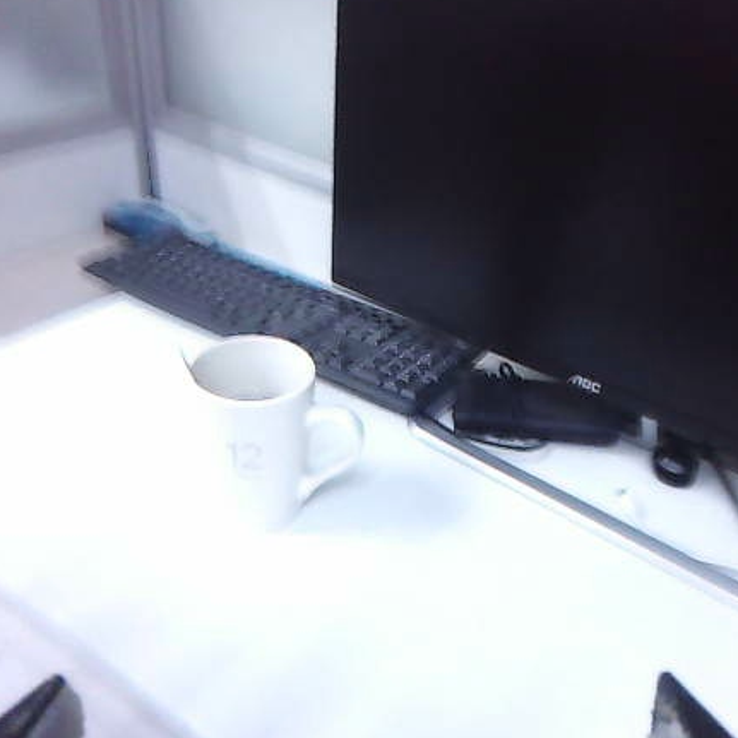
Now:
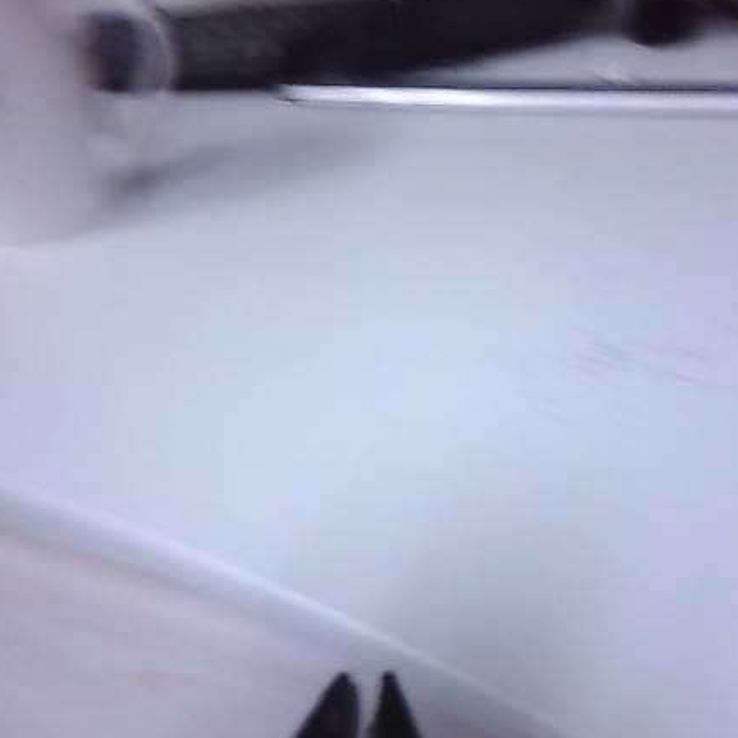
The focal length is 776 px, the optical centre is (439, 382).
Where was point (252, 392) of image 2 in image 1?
[372, 734]
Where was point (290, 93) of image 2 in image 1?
[413, 423]
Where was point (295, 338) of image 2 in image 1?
[400, 694]
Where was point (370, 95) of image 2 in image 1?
[468, 457]
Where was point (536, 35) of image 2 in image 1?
[588, 441]
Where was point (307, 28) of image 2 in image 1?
[435, 373]
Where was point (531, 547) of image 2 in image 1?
out of view
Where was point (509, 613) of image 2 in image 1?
out of view
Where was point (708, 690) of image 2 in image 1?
out of view
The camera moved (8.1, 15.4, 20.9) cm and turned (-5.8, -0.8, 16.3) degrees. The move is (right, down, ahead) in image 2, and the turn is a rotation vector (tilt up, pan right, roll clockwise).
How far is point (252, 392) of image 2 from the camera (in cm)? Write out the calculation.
Same point in image 1: (372, 734)
Lens distortion: small
Without the rotation = (372, 734) rotated by (5.8, 0.8, -16.3) degrees = (472, 647)
Disparity in y = 647 − 392 = 255 px
Pixels from centre = 647 − 382 = 265 px
Depth = (focal length × move down − pixels from centre × move ahead) / disparity = (776 × 15.4 − 265 × 20.9) / 255 = (11950.4 − 5538.5) / 255 = 6411.9 / 255 = 25.1 cm
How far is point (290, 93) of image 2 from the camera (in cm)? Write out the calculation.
Same point in image 1: (413, 423)
Lens distortion: small
Without the rotation = (413, 423) rotated by (5.8, 0.8, -16.3) degrees = (425, 350)
Disparity in y = 350 − 93 = 257 px
Pixels from centre = 350 − 382 = -32 px
Depth = (focal length × move down − pixels from centre × move ahead) / disparity = (776 × 15.4 − (-32) × 20.9) / 257 = (11950.4 − (-668.8)) / 257 = 12619.2 / 257 = 49.1 cm
